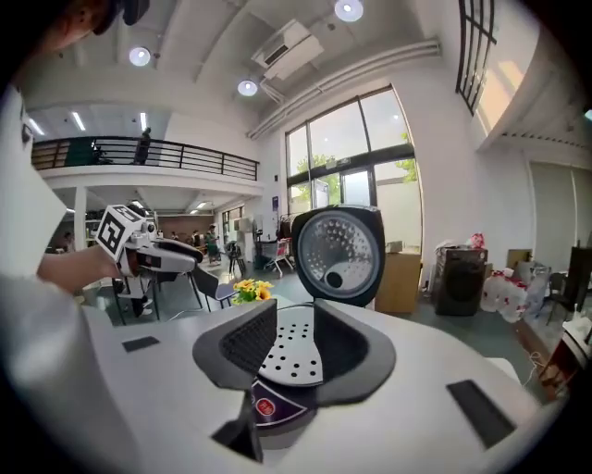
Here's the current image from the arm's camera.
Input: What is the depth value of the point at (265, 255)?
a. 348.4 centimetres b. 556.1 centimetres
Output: a. 348.4 centimetres
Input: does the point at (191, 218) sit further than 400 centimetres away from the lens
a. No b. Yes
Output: b. Yes
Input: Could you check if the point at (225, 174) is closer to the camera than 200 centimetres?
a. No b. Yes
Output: a. No
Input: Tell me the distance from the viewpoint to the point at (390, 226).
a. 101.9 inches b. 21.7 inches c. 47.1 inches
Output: a. 101.9 inches
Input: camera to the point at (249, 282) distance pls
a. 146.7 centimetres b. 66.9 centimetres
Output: b. 66.9 centimetres
